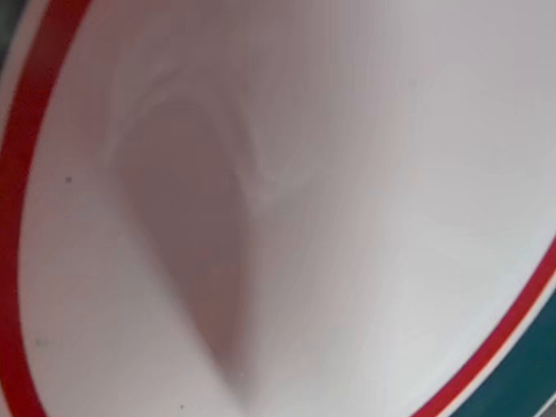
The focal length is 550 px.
(1) Looking at this photo, is the spot at pixel [436, 175] or the spot at pixel [131, 385] farther from where the picture was taken?
A: the spot at pixel [131, 385]
B: the spot at pixel [436, 175]
Solution: B
(2) What is the direct line distance between the spot at pixel [338, 45] and the green-and-red-ringed plate at [327, 142]?
Solution: 1.4 centimeters.
(3) Which sits in front relative to the camera, the green-and-red-ringed plate at [327, 142] or the spot at pixel [58, 91]?
A: the spot at pixel [58, 91]
B: the green-and-red-ringed plate at [327, 142]
Solution: A
(4) Find out if the spot at pixel [421, 118] is farther than 5 centimeters from the camera
A: No
B: Yes
Solution: B
(5) Give me the depth of the spot at pixel [338, 45].
A: 18.3 centimeters
B: 9.5 centimeters
Solution: B
